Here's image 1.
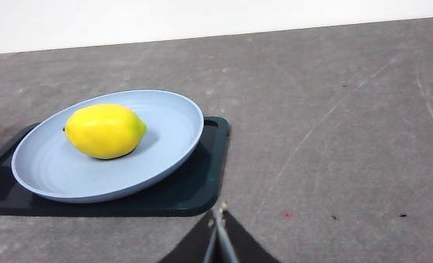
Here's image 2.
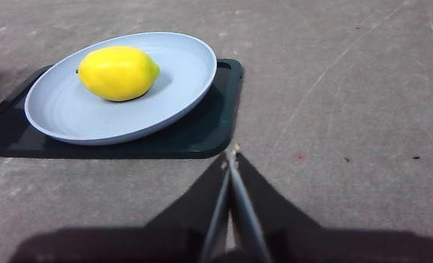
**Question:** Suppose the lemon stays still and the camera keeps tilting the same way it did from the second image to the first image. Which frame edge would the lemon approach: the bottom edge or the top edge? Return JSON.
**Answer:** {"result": "the bottom edge"}

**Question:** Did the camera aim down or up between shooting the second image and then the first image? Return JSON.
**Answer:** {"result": "up"}

